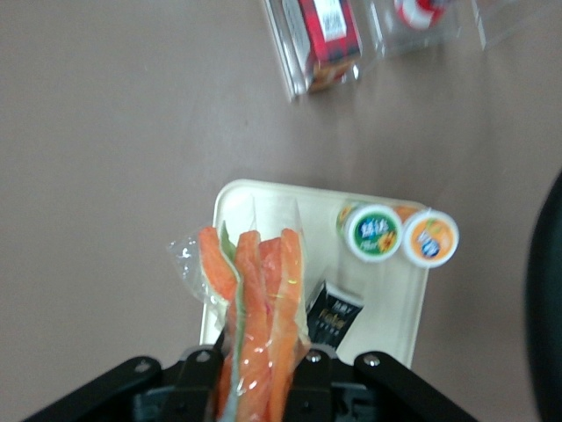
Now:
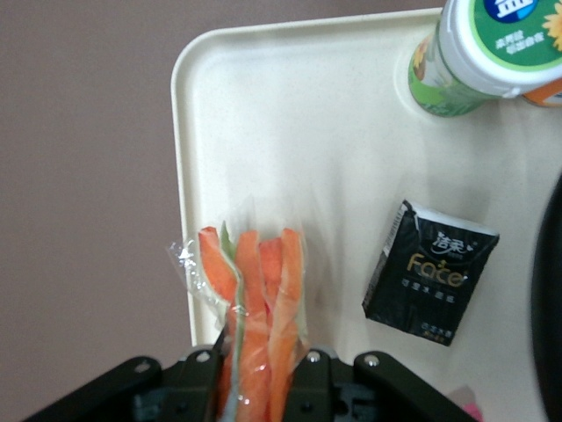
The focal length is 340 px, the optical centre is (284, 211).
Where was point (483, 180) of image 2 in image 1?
[363, 276]
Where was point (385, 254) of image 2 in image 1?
[310, 306]
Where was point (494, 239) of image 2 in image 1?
[359, 309]
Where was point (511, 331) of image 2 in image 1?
[365, 350]
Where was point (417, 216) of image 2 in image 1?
[327, 292]
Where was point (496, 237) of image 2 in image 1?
[360, 308]
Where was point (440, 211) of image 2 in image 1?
[340, 288]
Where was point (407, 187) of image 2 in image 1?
[327, 273]
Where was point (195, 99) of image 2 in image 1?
[226, 208]
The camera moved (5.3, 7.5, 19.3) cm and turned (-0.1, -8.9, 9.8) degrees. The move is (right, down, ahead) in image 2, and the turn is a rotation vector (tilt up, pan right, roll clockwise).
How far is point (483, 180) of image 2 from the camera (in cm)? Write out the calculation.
Match in image 1: (363, 276)
Lens distortion: small
Without the rotation = (363, 276) rotated by (0.1, 8.9, -9.8) degrees = (432, 259)
Shift in y = 259 − 180 = 79 px
Pixels from centre = 259 − 211 = 48 px
Depth = (focal length × move down − pixels from centre × move ahead) / shift = (340 × 7.5 − 48 × 19.3) / 79 = (2550 − 926.4) / 79 = 1623.6 / 79 = 20.6 cm
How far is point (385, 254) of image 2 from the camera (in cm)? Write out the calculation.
Match in image 1: (310, 306)
Lens distortion: small
Without the rotation = (310, 306) rotated by (0.1, 8.9, -9.8) degrees = (380, 297)
Shift in y = 297 − 254 = 43 px
Pixels from centre = 297 − 211 = 86 px
Depth = (focal length × move down − pixels from centre × move ahead) / shift = (340 × 7.5 − 86 × 19.3) / 43 = (2550 − 1659.8) / 43 = 890.2 / 43 = 20.7 cm
